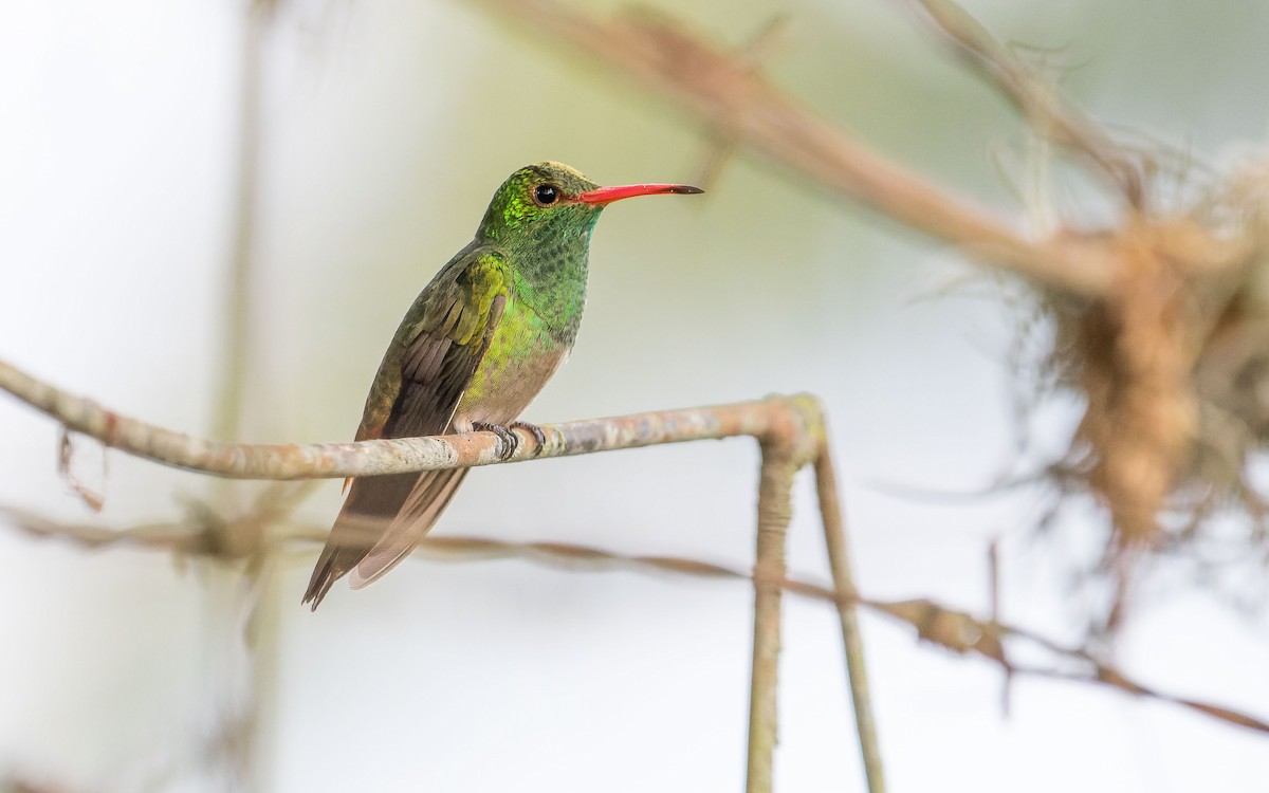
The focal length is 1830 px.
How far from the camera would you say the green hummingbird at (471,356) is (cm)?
about 27.3 centimetres
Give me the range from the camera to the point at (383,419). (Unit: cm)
about 26.2 centimetres
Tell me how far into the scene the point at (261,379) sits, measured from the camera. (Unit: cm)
about 21.4 centimetres
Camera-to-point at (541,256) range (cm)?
about 29.2 centimetres
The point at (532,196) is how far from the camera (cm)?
about 29.0 centimetres
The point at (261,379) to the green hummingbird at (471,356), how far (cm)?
about 6.2 centimetres
